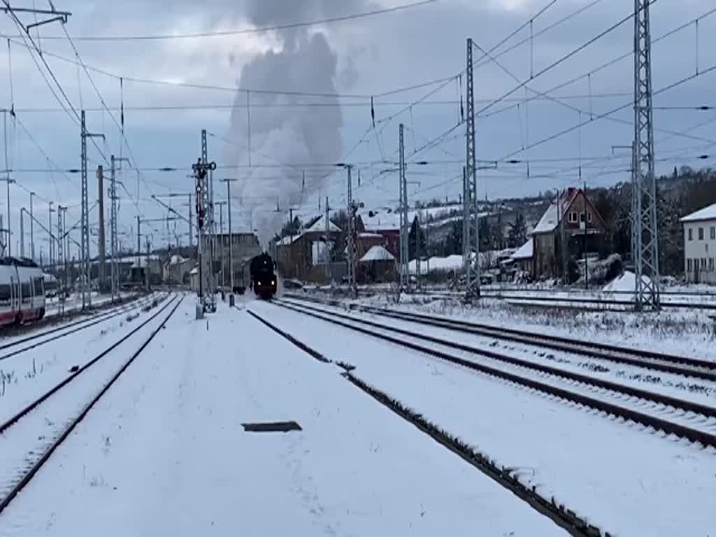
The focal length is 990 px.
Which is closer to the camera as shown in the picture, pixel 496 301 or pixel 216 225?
pixel 496 301

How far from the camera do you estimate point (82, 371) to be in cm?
2323

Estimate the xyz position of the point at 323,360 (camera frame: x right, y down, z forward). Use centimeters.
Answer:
(-84, 222, 2386)

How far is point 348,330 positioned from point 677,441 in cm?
2454

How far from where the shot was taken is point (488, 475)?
992 cm

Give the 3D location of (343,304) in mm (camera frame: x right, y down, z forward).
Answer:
(-865, 2172, 59500)

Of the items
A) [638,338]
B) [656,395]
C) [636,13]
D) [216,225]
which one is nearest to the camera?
[656,395]

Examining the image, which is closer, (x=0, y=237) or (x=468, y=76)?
(x=468, y=76)

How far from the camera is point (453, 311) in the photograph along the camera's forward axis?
4403 cm

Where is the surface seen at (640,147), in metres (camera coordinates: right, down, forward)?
(9.46, -4.07, 33.06)

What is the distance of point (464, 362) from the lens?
21.2 m

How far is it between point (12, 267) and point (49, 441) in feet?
107

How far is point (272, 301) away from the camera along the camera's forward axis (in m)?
75.7

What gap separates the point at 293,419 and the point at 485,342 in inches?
549

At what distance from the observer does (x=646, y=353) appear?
21.4 meters

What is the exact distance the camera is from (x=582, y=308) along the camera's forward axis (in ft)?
133

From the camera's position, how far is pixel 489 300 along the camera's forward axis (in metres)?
51.2

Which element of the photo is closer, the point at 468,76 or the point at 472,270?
the point at 468,76

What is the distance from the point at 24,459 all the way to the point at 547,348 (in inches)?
595

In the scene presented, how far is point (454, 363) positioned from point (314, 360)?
12.4 ft

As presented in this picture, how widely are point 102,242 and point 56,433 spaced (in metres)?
53.2

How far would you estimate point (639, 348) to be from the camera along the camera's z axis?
23328mm

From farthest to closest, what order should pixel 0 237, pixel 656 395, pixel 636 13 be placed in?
1. pixel 0 237
2. pixel 636 13
3. pixel 656 395
